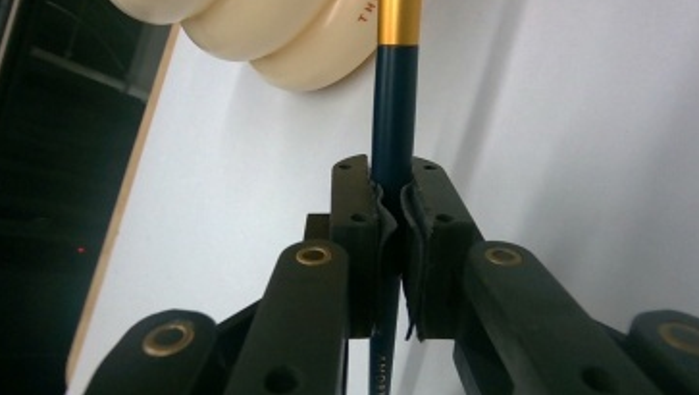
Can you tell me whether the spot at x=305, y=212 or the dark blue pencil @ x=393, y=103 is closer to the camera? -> The dark blue pencil @ x=393, y=103.
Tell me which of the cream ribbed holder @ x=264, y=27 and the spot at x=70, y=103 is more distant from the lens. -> The spot at x=70, y=103.
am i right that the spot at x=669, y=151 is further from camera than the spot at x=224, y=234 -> No.
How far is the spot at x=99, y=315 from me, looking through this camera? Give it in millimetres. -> About 378mm.
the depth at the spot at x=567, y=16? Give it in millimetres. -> About 127mm.
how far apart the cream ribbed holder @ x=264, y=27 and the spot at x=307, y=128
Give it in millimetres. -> About 61mm.
